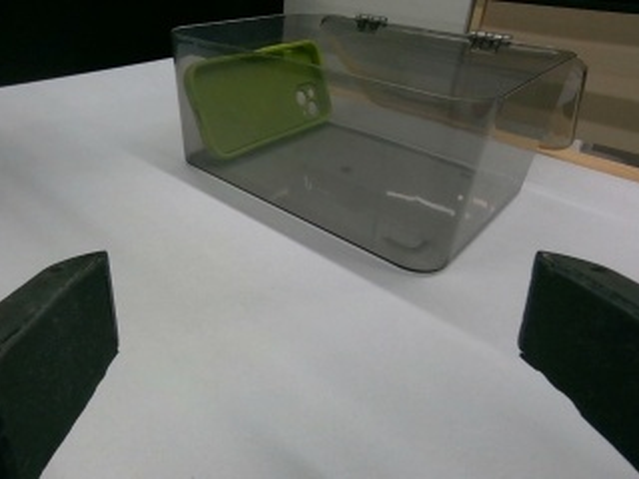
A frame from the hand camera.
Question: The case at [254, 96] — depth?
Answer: 10 inches

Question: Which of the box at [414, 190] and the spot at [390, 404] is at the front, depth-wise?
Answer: the spot at [390, 404]

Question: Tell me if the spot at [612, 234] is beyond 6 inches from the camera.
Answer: yes

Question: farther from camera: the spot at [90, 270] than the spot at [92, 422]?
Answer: no

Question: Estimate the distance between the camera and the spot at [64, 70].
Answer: 41 inches

